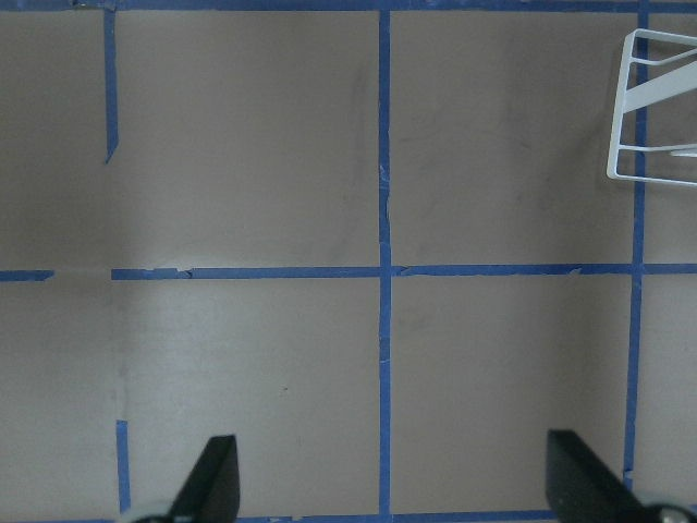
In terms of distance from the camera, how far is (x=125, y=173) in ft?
1.495

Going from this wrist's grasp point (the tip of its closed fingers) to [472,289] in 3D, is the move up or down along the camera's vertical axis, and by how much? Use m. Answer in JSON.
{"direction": "up", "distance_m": 0.032}

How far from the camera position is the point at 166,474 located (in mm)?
478

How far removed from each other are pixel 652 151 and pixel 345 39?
11.84 inches

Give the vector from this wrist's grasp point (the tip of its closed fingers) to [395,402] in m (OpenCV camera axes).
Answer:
(0.031, 0.076, 0.319)

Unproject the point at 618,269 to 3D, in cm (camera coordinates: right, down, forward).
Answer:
(25.1, 0.8, 47.6)

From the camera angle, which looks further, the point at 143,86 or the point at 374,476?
the point at 374,476

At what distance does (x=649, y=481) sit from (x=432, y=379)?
238 millimetres

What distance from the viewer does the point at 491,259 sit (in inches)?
18.56

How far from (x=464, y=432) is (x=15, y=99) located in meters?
0.510

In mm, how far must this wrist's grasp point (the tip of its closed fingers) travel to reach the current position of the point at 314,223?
321

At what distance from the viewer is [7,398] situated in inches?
18.41

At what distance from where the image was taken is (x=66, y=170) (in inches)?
17.87

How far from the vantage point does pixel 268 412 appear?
0.476 meters

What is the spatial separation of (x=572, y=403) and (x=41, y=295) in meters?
0.505

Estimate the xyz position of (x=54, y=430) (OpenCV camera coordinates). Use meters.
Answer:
(-0.276, 0.158, 0.471)

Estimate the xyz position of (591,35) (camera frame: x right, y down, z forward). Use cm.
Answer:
(21.9, -20.6, 45.9)

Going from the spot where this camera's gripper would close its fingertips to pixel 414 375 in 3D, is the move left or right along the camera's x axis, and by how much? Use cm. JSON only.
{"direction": "right", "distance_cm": 4.8}

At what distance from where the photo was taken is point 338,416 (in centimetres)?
47.8

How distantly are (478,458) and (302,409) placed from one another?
17.5 centimetres

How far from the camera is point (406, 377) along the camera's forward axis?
0.477 metres

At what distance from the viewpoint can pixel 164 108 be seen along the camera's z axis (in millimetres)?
453

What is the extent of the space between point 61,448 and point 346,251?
12.80 inches

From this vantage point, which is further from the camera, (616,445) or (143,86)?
(616,445)
